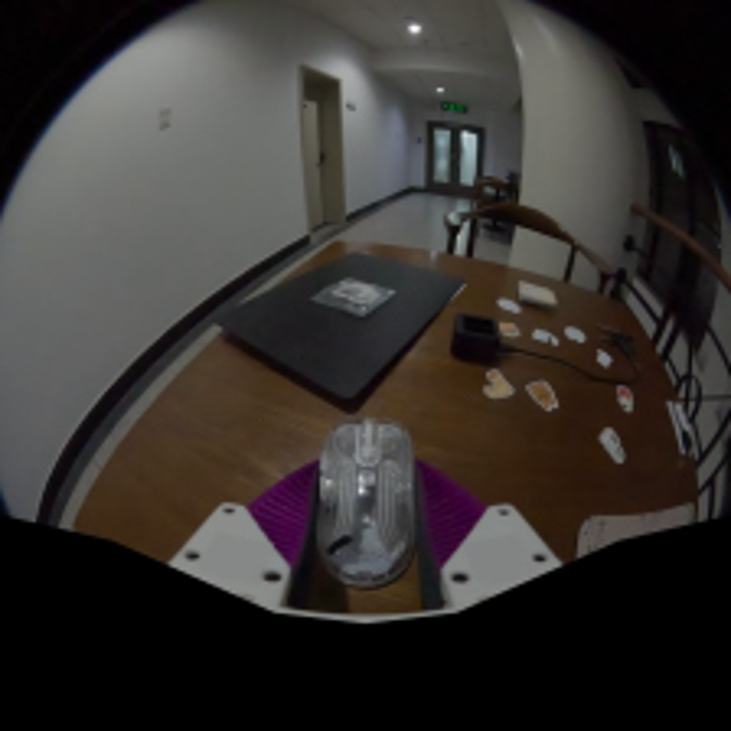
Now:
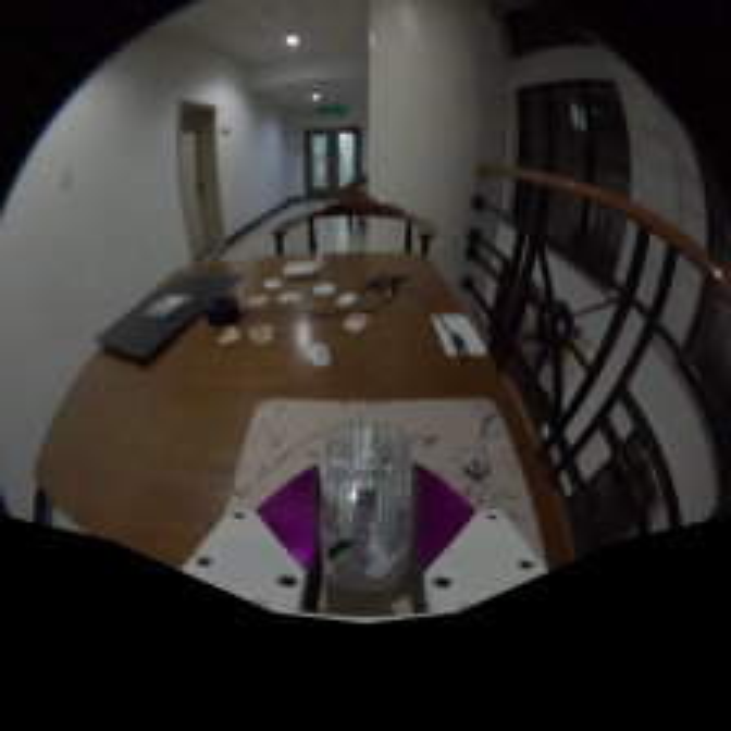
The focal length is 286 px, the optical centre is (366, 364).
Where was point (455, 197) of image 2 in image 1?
[610, 232]
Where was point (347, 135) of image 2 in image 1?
[471, 134]
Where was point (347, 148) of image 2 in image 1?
[471, 147]
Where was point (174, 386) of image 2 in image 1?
hidden
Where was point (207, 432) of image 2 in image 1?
hidden
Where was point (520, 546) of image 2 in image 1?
on the gripper
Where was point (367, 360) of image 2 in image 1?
[646, 459]
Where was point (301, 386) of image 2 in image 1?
[611, 494]
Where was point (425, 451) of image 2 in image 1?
out of view
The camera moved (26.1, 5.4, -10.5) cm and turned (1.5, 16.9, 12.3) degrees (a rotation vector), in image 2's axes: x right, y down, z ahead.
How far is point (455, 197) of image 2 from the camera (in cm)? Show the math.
Same point in image 1: (610, 232)
Lens distortion: too large to triangulate
Depth by eye ≈ 126.6 cm
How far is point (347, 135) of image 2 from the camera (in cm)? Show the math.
Same point in image 1: (471, 134)
Lens distortion: too large to triangulate
Depth by eye ≈ 497.5 cm
